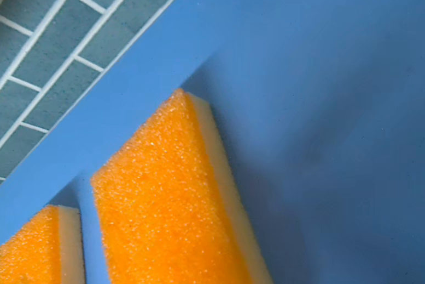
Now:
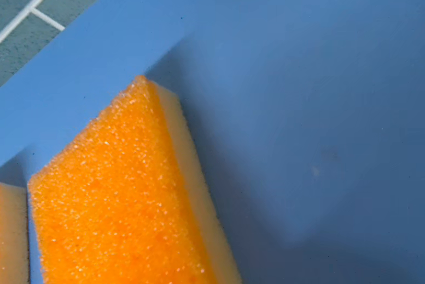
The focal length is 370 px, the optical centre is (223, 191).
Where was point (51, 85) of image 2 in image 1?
[95, 121]
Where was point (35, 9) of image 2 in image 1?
[78, 56]
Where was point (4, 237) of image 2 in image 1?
[64, 249]
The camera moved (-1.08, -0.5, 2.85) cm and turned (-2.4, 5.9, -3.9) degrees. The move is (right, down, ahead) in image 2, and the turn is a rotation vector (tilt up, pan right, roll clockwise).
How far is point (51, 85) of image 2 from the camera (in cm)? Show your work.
In image 1: (95, 121)
Lens distortion: small, but non-square pixels can throw off triangulation
Depth by eye ≈ 20.1 cm
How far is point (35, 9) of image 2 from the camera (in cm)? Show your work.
In image 1: (78, 56)
Lens distortion: small, but non-square pixels can throw off triangulation
Depth by eye ≈ 35.1 cm
